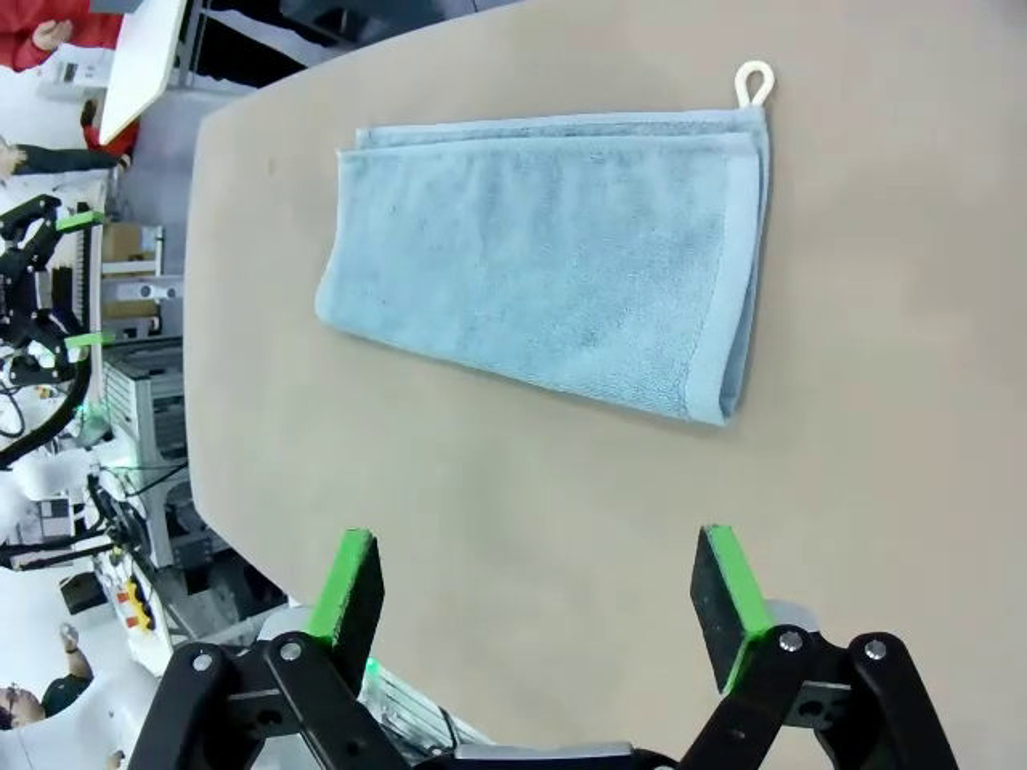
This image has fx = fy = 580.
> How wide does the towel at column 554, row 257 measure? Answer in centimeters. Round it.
18
